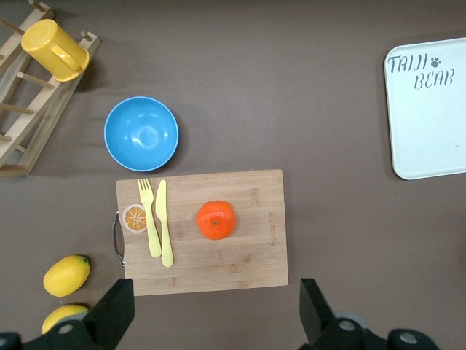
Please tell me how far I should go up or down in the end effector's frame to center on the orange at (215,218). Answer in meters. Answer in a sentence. The TCP, moving up or down in the gripper's frame to center on the orange at (215,218), needs to go 0.038 m down.
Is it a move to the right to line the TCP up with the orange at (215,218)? No.
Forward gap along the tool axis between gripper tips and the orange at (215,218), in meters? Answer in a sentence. To be level with the orange at (215,218), the gripper must still advance 0.334 m.
